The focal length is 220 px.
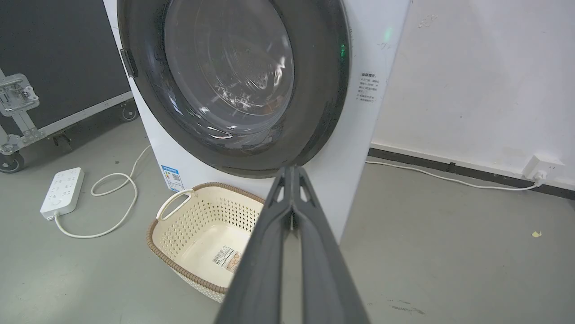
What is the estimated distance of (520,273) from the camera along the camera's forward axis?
585 mm

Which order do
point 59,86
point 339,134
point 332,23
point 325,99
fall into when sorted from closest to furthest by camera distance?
point 332,23 → point 325,99 → point 339,134 → point 59,86

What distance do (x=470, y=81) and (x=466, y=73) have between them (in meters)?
0.033

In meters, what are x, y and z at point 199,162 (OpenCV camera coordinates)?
(-0.252, 0.005, 0.634)

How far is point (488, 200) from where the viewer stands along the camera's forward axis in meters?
0.815

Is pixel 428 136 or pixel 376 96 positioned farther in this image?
pixel 428 136

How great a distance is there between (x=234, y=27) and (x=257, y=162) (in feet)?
0.897

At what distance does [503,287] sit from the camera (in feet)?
1.821

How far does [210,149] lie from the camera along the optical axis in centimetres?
53.3

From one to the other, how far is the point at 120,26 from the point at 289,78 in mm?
372

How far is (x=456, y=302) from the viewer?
53.1cm

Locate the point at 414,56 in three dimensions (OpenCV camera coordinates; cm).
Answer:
(45.3, -36.8, 76.3)

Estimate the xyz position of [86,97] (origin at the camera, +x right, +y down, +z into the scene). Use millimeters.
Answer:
(-936, -294, 991)

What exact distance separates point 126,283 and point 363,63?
74.2 centimetres

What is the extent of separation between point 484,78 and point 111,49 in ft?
5.221

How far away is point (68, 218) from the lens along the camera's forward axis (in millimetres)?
710

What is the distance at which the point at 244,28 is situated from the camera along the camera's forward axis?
411 mm

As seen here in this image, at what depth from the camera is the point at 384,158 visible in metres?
1.004

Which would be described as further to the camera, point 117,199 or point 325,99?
point 117,199

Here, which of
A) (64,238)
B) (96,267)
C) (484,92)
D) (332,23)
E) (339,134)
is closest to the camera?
(332,23)

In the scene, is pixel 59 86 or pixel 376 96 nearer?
pixel 376 96

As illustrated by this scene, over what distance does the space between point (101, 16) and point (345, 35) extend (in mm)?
1235

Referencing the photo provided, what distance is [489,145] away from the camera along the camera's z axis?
0.830m
